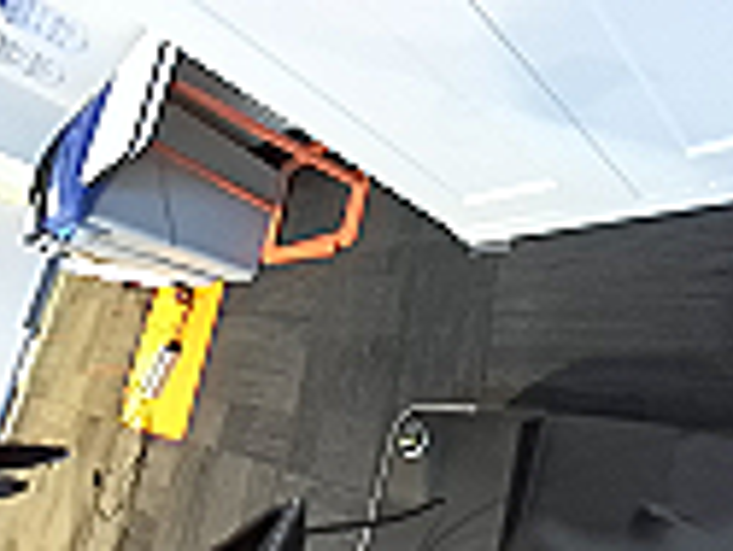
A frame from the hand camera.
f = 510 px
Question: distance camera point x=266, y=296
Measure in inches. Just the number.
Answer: 71.6

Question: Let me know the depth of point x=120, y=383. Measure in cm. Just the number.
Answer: 226.6

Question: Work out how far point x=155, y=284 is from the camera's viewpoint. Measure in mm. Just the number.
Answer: 2131

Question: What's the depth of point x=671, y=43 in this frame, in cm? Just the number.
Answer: 57.6

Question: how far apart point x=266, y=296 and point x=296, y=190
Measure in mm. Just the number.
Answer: 384

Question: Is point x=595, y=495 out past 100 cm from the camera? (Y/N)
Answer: N

